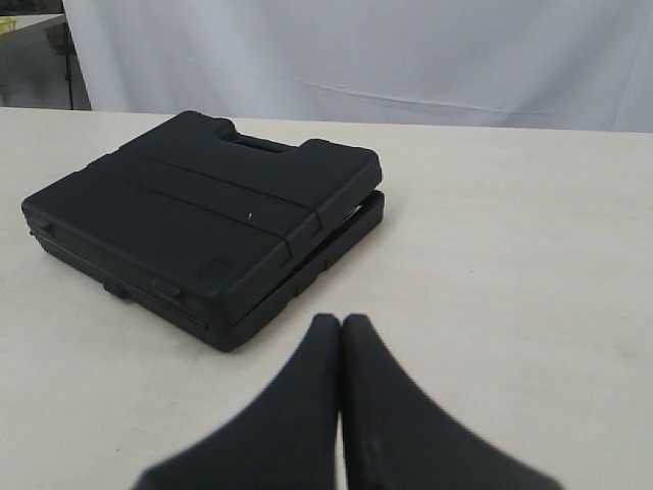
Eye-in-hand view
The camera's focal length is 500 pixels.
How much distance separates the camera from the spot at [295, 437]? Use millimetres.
66 millimetres

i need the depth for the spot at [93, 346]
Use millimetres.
383 millimetres

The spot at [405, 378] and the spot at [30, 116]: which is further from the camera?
The spot at [30, 116]

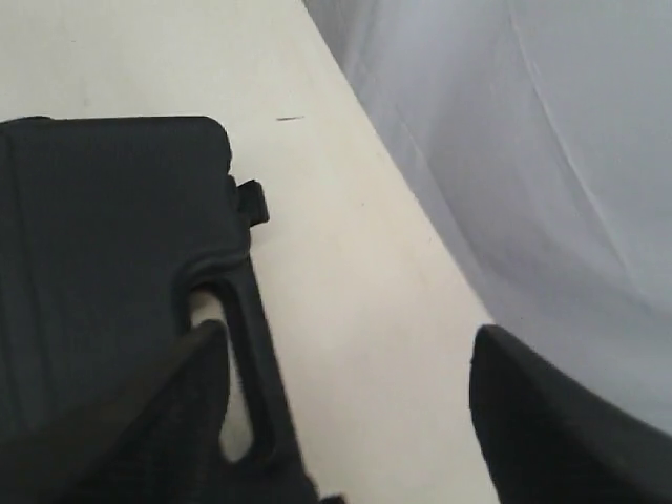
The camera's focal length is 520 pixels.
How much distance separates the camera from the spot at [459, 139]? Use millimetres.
585 millimetres

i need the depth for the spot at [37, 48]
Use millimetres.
324 millimetres

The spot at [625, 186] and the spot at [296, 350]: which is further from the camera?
The spot at [625, 186]

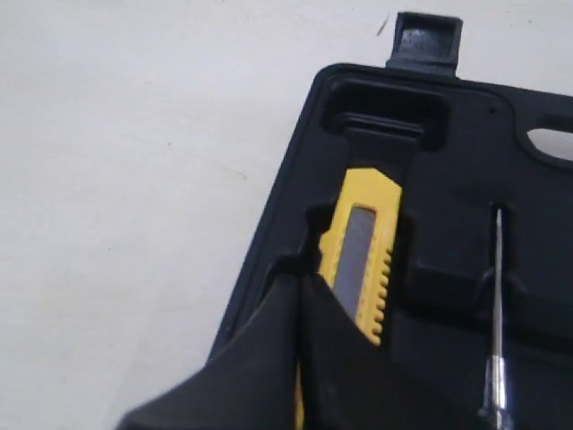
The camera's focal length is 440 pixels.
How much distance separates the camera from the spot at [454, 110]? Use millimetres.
177 millimetres

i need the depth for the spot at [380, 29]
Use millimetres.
279 millimetres

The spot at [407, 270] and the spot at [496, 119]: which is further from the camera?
The spot at [496, 119]

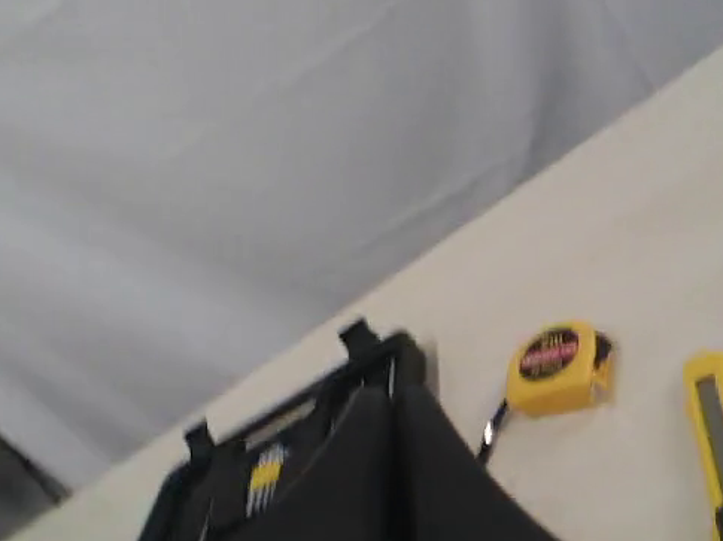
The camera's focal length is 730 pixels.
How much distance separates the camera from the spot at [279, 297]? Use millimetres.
1148 millimetres

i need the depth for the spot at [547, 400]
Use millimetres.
408 millimetres

